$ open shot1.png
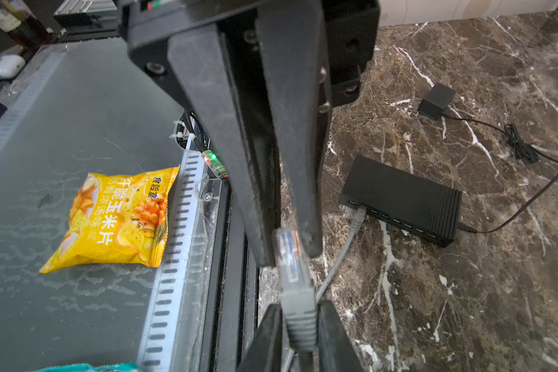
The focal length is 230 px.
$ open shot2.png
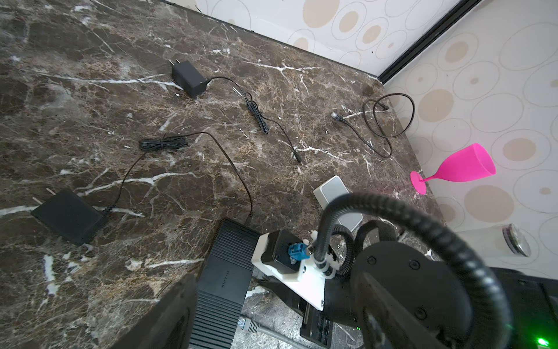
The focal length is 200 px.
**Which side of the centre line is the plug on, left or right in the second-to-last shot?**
right

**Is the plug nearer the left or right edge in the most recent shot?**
left

